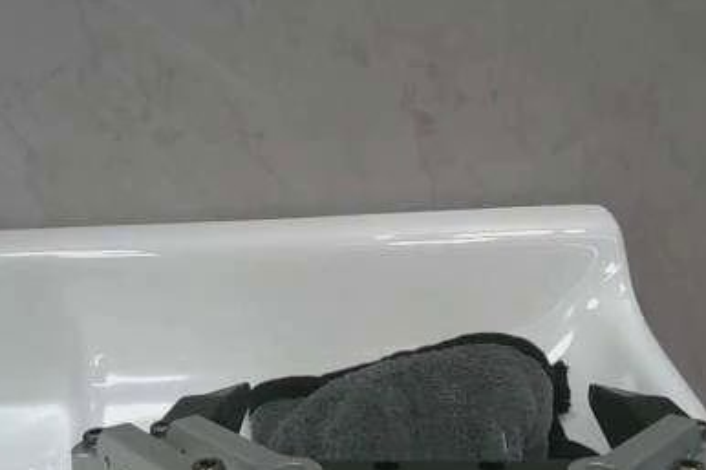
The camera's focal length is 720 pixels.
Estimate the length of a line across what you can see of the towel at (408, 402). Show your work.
True size ≈ 9.7 cm
Endpoints: (271, 402), (555, 402)
Apparent size = 555 - 271 = 284 px
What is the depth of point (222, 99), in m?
0.279
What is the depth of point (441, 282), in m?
0.287
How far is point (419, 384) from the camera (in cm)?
22.9
